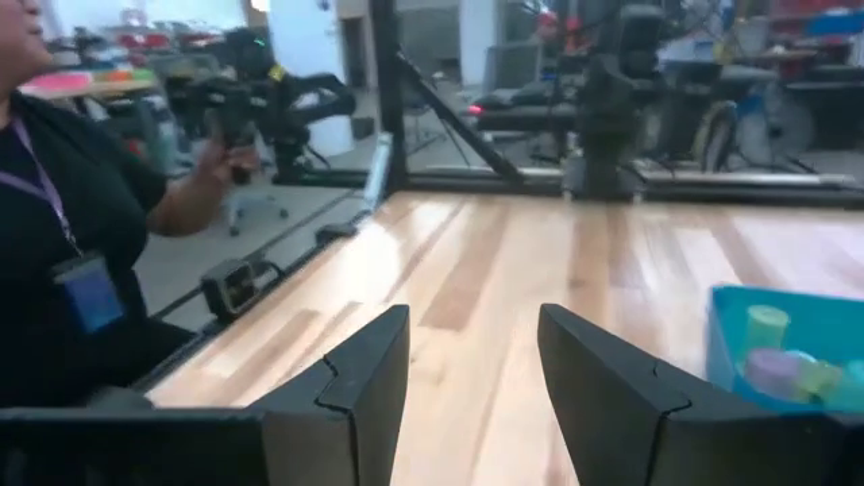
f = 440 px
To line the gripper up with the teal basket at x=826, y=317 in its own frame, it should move 11 inches to the right and 4 inches down.
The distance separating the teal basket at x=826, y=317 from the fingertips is 13 inches.
